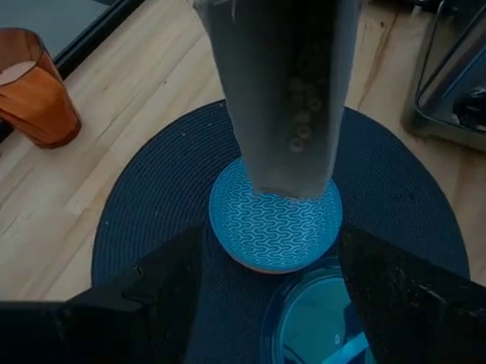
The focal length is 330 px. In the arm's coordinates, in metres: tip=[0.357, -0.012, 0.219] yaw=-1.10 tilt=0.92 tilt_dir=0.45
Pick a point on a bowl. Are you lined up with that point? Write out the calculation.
Bowl: pixel (275, 219)
Going straight down, the gripper lands at: (253, 338)
Gap right in the picture: about 0.019 m
Gap up in the picture: about 0.087 m
Picture right, in the arm's axes = (cos(yaw), sin(yaw)) = (cos(-1.10), sin(-1.10)) = (0.454, -0.891)
Picture up, in the arm's axes = (-sin(yaw), cos(yaw)) = (0.891, 0.454)
Move = gap right * picture right + gap up * picture up = 0.019 * (0.454, -0.891) + 0.087 * (0.891, 0.454) = (0.086, 0.023) m
Goal = tip + move = (0.357, -0.012) + (0.086, 0.023) = (0.443, 0.011) m
Distance to move = sqrt(0.086^2 + 0.023^2) = 0.089 m
Lined up (within 0.02 m)? 0.089 >= 0.02, so no
